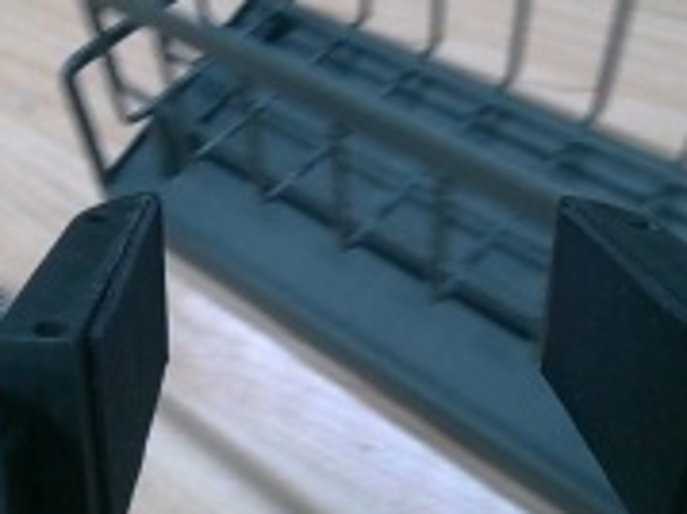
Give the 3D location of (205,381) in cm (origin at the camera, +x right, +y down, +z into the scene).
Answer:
(-4.1, 3.6, 24.3)

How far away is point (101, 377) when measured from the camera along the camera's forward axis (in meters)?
0.073

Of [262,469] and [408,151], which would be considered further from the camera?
[262,469]

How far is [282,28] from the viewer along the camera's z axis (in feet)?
0.914

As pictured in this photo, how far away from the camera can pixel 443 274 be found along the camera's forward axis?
223 millimetres

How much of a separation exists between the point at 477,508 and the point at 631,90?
17.2cm

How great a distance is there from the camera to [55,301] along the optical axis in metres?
0.077

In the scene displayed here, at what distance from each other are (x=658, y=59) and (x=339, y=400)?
0.187 m

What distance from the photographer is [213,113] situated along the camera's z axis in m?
0.272

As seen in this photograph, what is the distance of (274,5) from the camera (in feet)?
0.922

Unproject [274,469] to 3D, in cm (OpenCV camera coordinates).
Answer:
(-1.9, 5.7, 22.6)

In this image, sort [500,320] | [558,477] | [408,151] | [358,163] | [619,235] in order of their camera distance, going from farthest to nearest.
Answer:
[358,163] > [500,320] > [558,477] > [408,151] > [619,235]

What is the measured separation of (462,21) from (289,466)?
0.660ft

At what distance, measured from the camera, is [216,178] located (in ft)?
0.865

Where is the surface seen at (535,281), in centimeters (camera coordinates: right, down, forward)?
(5.1, 0.7, 22.6)

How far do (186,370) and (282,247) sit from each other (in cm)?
4.6

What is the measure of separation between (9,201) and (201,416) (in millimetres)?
115

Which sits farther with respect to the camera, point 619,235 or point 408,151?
point 408,151

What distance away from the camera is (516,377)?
21.6 centimetres

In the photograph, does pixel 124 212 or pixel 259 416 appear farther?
pixel 259 416

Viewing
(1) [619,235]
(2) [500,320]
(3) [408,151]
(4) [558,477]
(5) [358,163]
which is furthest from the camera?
(5) [358,163]

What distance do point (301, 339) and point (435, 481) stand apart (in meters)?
0.057

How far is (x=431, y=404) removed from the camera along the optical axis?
220 mm
